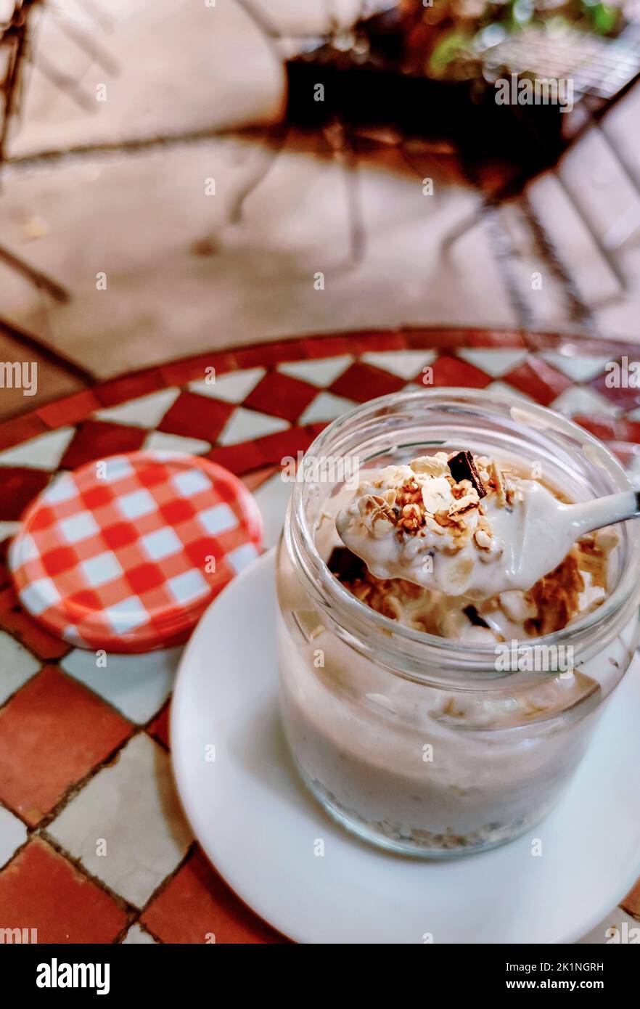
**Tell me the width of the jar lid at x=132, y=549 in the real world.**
3.2 inches.

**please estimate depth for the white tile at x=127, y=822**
12.3 inches.

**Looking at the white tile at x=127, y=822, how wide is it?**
1.7 inches.

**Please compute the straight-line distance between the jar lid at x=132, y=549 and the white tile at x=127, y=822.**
3.7 inches.

